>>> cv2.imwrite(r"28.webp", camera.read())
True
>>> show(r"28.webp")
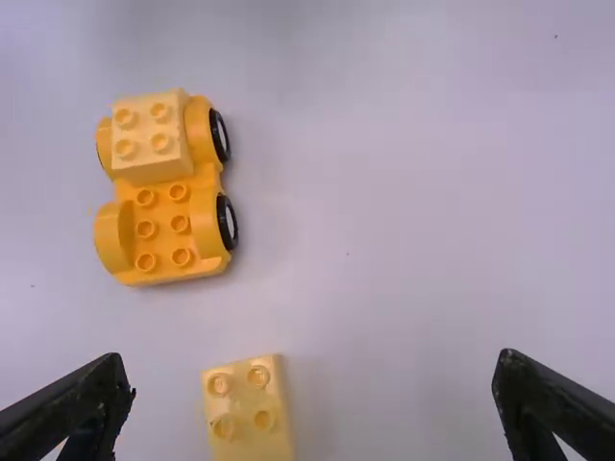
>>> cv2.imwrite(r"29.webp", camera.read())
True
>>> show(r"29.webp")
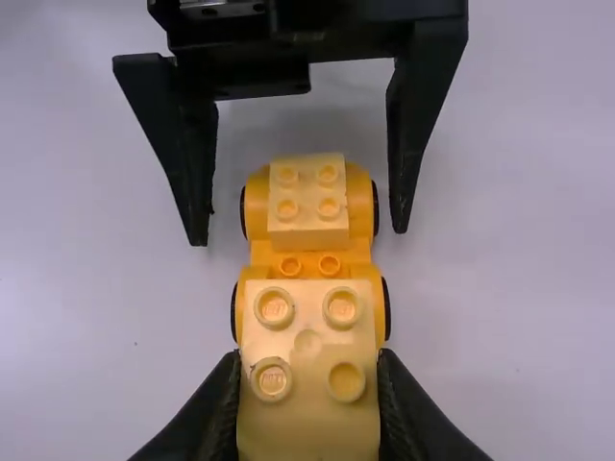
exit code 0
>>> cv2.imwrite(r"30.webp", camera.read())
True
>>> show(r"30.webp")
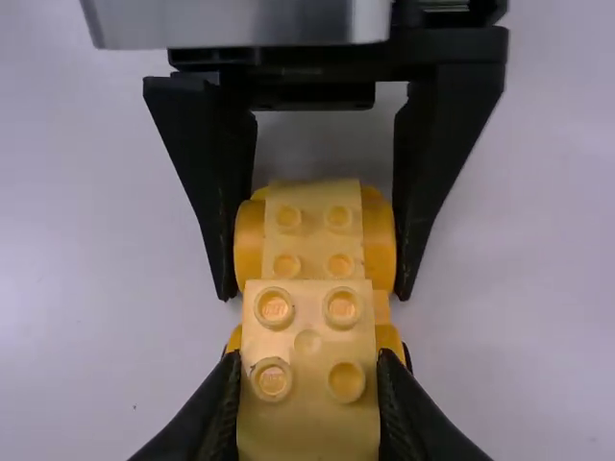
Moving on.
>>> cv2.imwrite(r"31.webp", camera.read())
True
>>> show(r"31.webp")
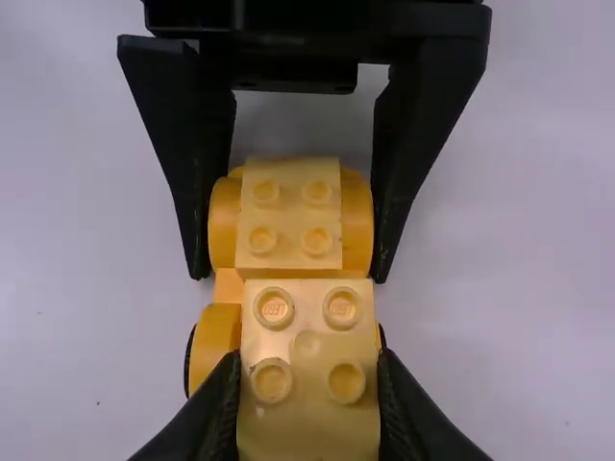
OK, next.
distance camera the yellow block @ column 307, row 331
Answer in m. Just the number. 0.088
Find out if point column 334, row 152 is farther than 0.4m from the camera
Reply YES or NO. NO
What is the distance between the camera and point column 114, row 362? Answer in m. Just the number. 0.135
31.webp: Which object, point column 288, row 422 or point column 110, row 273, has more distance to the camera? point column 110, row 273
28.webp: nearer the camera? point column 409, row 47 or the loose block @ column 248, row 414 loose block @ column 248, row 414
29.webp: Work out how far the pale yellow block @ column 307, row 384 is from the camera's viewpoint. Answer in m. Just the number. 0.084
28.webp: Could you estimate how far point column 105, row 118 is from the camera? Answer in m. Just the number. 0.183
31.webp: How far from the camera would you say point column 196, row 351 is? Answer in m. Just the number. 0.105
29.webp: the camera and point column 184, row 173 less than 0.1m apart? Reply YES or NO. NO
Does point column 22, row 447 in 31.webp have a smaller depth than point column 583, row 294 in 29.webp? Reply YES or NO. YES
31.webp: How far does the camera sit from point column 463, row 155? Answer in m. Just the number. 0.172
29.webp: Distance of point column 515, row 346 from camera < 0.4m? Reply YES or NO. YES
